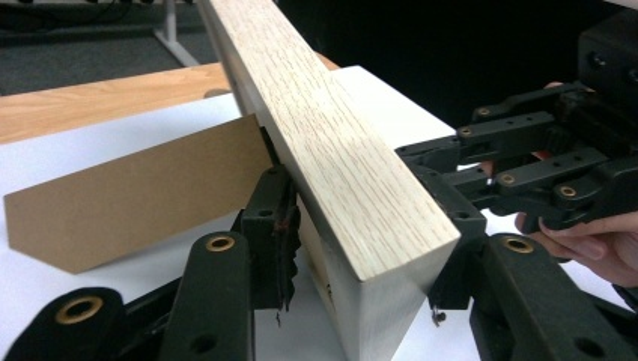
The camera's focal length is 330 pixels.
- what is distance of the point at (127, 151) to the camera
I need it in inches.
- 11.6 inches or so.
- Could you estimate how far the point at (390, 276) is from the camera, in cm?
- Depth: 6.5 centimeters.
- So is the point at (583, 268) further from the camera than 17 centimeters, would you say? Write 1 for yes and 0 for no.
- 1
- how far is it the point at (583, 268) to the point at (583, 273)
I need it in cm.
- 0.6 centimeters
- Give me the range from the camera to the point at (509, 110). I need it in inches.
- Around 6.9 inches.
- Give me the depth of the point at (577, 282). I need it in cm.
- Somewhere near 32.6 centimeters.
